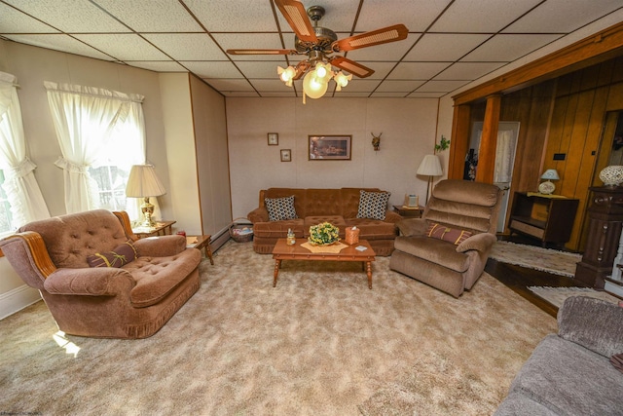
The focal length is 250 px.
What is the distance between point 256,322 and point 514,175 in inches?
193

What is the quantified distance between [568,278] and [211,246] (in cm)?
461

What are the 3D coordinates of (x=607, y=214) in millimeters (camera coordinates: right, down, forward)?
(3102, 71, 2568)

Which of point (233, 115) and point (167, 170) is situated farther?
point (233, 115)

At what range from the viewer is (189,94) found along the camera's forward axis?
3.27 m

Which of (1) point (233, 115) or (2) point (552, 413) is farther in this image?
(1) point (233, 115)

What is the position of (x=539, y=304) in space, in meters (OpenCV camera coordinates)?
(2.20, 0.93, 2.36)

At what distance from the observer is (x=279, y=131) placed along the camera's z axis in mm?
4602

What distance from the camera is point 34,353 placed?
1.79 m

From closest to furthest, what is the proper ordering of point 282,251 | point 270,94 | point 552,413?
1. point 552,413
2. point 282,251
3. point 270,94

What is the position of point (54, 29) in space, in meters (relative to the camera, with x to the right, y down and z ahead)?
(-2.18, -1.52, 2.09)

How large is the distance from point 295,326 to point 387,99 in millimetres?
4144

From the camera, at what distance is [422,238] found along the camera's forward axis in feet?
9.70

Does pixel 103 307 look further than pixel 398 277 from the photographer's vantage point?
No

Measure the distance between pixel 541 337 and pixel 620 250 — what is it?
5.02ft

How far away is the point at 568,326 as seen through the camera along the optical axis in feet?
4.25

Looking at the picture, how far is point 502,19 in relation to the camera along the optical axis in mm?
1946

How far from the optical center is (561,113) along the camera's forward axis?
12.9 feet

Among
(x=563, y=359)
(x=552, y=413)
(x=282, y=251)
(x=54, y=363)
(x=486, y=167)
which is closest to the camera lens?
(x=552, y=413)

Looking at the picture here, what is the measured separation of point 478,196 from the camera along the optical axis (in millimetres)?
2855

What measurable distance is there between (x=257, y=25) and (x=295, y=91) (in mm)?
2114

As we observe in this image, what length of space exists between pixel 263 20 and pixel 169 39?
38.9 inches

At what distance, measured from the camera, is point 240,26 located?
2.06 m
